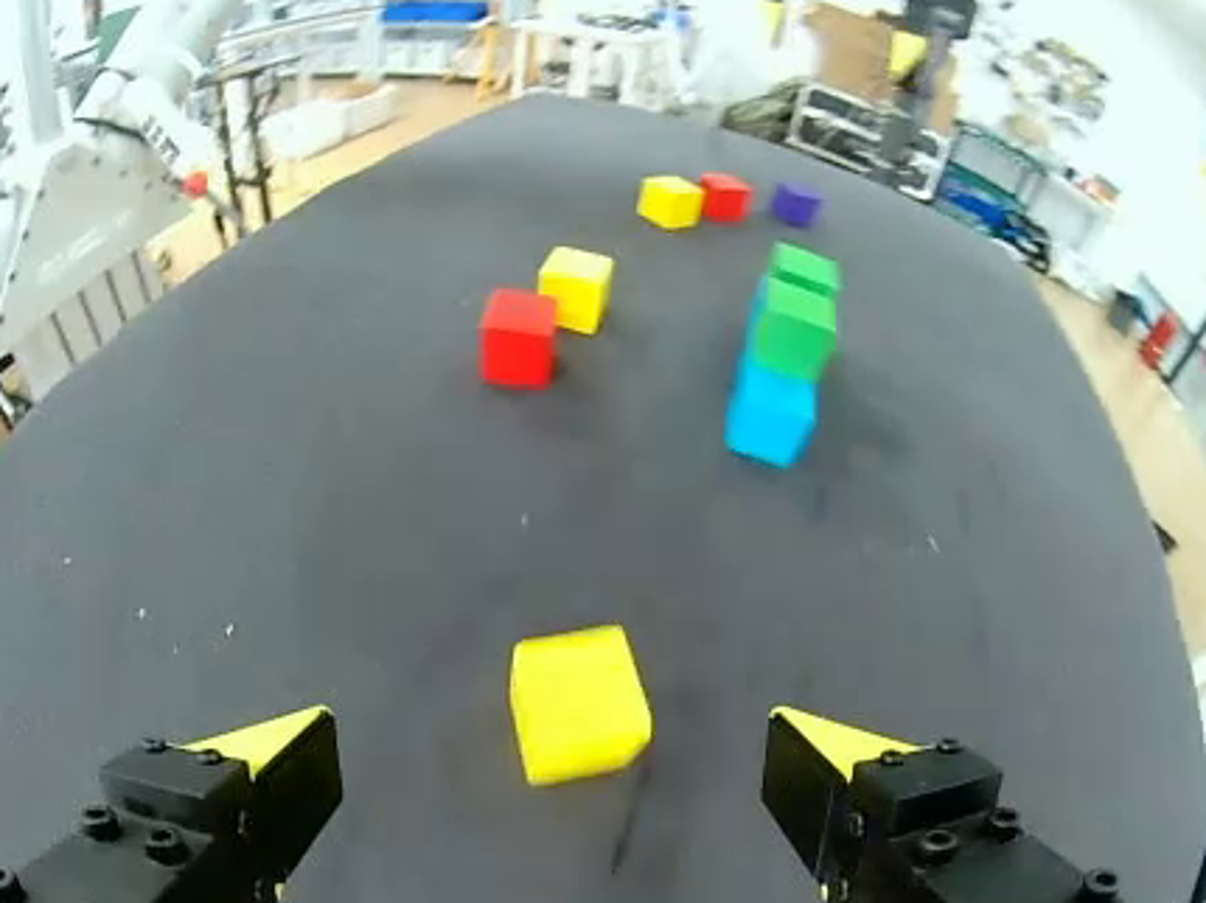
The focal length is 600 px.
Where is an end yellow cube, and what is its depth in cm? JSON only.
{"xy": [671, 200], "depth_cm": 37.1}
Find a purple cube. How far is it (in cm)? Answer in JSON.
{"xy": [795, 206], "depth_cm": 42.1}
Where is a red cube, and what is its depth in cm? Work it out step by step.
Pixel: (520, 318)
Opposite edges: (480, 337), (553, 337)
Span in pixels = 553 - 480 = 73 px
Actual span ~ 3.1 cm
Distance from the camera = focal length * actual span / span in pixels = 600 * 3.1 / 73 = 25.5 cm
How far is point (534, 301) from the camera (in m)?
0.248
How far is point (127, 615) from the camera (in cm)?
16.4
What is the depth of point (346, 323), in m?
0.276
